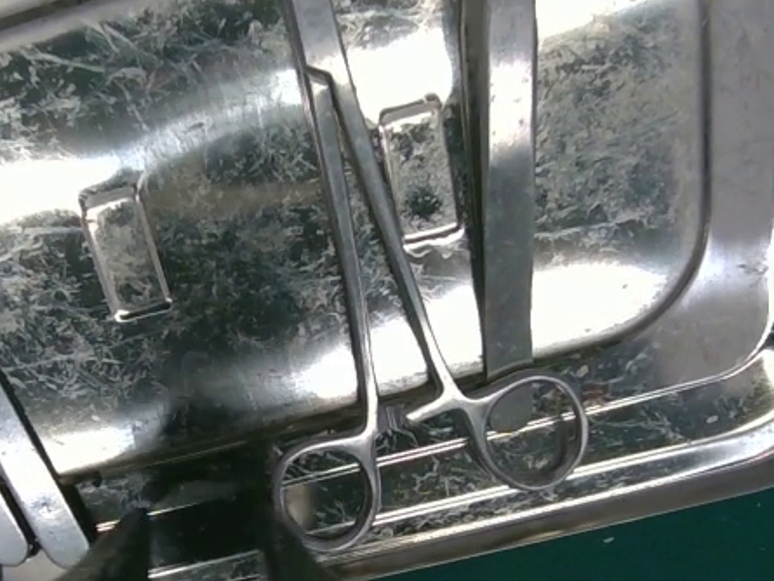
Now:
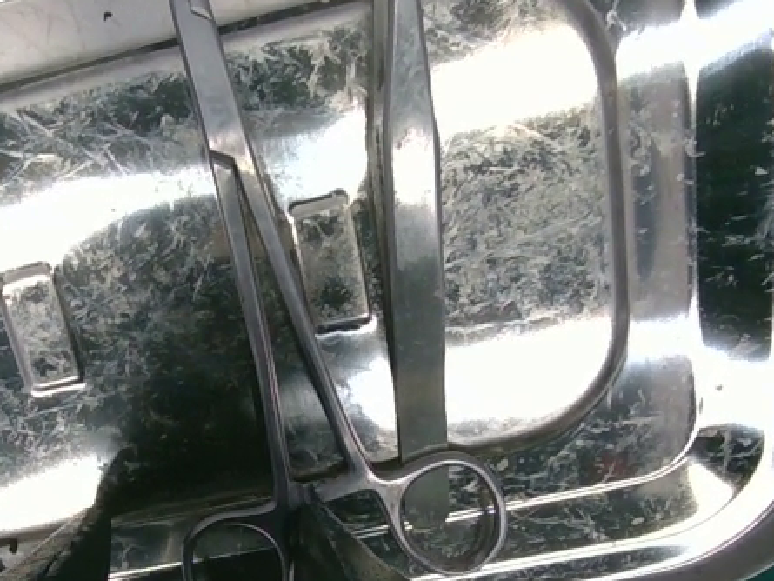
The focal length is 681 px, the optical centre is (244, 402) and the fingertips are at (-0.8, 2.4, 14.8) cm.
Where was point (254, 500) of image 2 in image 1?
[341, 422]
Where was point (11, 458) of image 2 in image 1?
[95, 389]
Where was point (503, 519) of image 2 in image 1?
[585, 428]
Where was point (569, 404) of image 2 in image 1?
[649, 306]
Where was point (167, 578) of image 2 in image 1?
[254, 502]
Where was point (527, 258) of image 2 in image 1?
[616, 159]
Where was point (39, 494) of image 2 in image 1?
[124, 425]
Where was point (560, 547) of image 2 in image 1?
[638, 449]
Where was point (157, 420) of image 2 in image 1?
[244, 341]
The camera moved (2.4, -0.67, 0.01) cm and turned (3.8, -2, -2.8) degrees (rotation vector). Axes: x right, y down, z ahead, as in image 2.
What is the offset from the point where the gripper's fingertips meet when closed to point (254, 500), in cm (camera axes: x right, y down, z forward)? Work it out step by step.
Match in image 1: (341, 422)
Lens distortion: small
Corrected for the turn = (341, 422) rotated by (-3.8, 2, 2.8) degrees = (364, 473)
Disparity in x = 364 − 254 = 110 px
Pixels from centre = 364 − 244 = 120 px
Depth = (focal length × move right − pixels from centre × move ahead) ÷ disparity = (681 × 2.4 − 120 × 0.01) ÷ 110 = (1634.4 − 1.2) ÷ 110 = 1633.2 ÷ 110 = 14.8 cm
Right of the camera = (x − centre x) × depth ÷ focal length = (254 − 244) × 14.8 ÷ 681 = 0.2 cm
Down from the camera = (y − centre y) × depth ÷ focal length = (500 − 402) × 14.8 ÷ 681 = 2.1 cm
Offset = (right, down, depth) − fingertips = (0.2, 2.1, 14.8) − (-0.8, 2.4, 14.8) = (1.0, -0.3, 0.0) cm
Would closing now pinch that exact spot? yes
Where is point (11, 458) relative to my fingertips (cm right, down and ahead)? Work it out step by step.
Match in image 1: (95, 389)
Lens distortion: small
Corrected for the turn = (95, 389) rotated by (-3.8, 2, 2.8) degrees = (119, 427)
Disparity in x = 119 − 11 = 108 px
Pixels from centre = 119 − 244 = -125 px
Depth = (focal length × move right − pixels from centre × move ahead) ÷ disparity = (681 × 2.4 − (-125) × 0.01) ÷ 108 = (1634.4 − (-1.25)) ÷ 108 = 1635.65 ÷ 108 = 15.1 cm
Right of the camera = (x − centre x) × depth ÷ focal length = (11 − 244) × 15.1 ÷ 681 = -5.2 cm
Down from the camera = (y − centre y) × depth ÷ focal length = (458 − 402) × 15.1 ÷ 681 = 1.2 cm
Offset = (right, down, depth) − fingertips = (-5.2, 1.2, 15.1) − (-0.8, 2.4, 14.8) = (-4.4, -1.2, 0.3) cm
Would closing now pinch that exact spot? maybe
